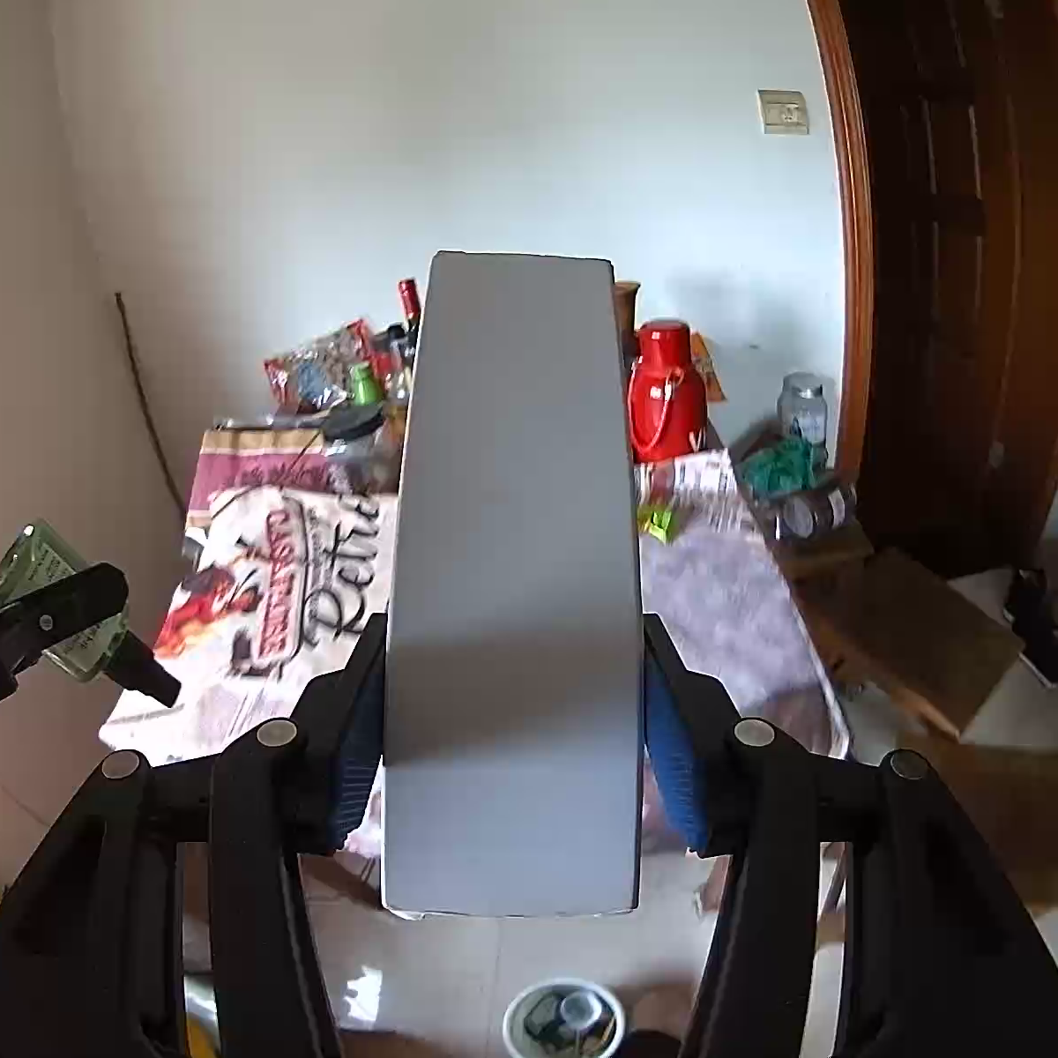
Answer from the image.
The width across the flat white-grey box works out to five centimetres.
